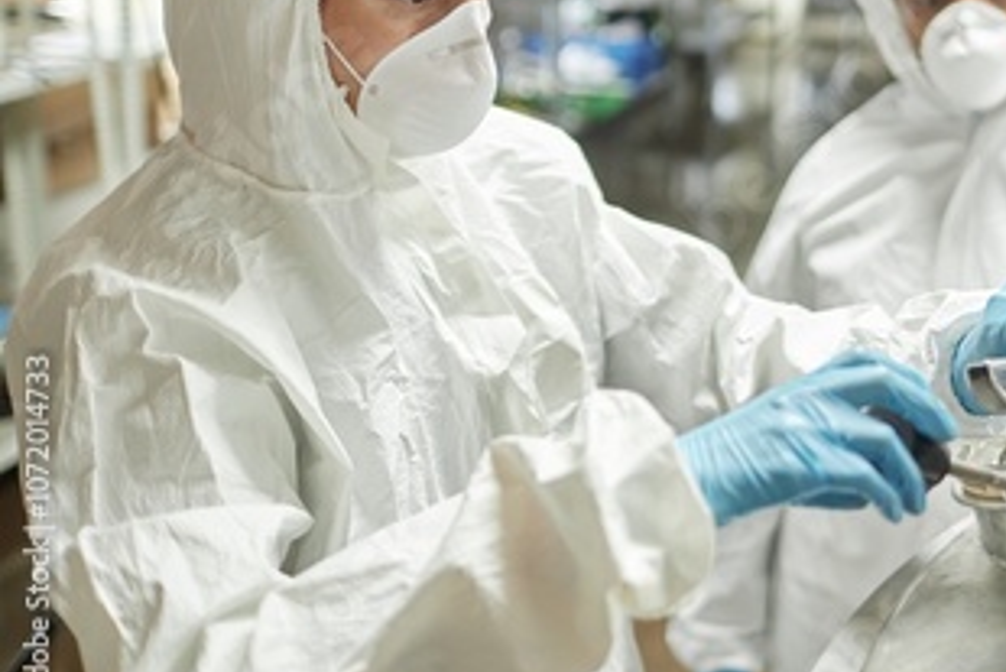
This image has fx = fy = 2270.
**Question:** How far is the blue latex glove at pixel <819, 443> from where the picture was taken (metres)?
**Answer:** 1.52

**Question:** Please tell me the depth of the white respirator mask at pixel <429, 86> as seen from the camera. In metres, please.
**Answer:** 1.75

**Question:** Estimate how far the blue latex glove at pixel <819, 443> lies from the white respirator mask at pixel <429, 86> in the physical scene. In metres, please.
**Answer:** 0.45

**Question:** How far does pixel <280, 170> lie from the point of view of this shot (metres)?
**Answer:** 1.71

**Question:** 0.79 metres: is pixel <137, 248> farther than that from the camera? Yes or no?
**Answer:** Yes

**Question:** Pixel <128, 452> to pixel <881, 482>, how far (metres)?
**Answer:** 0.52

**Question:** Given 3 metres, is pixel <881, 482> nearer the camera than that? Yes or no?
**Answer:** Yes

